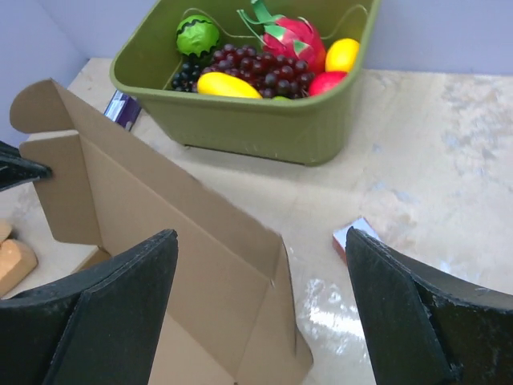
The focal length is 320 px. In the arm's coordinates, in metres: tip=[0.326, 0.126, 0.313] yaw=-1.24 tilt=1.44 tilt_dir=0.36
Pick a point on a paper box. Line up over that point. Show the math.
Paper box: pixel (113, 192)
Spot straight below the gripper: (318, 332)
Gap right in the picture ≈ -0.184 m
Gap up in the picture ≈ 0.113 m
Picture right, in the arm's axes = (cos(yaw), sin(yaw)) = (cos(-1.24), sin(-1.24)) = (0.325, -0.946)
Picture up, in the arm's axes = (-sin(yaw), cos(yaw)) = (0.946, 0.325)
Move = gap right × picture right + gap up × picture up = -0.184 × (0.325, -0.946) + 0.113 × (0.946, 0.325) = (0.047, 0.211) m
New position = tip + move = (0.326, 0.126) + (0.047, 0.211) = (0.373, 0.337) m
Length of the move = √(0.047² + 0.211²) = 0.216 m
Lined up to begin with (within 0.02 m)? 0.216 ≥ 0.02, so no
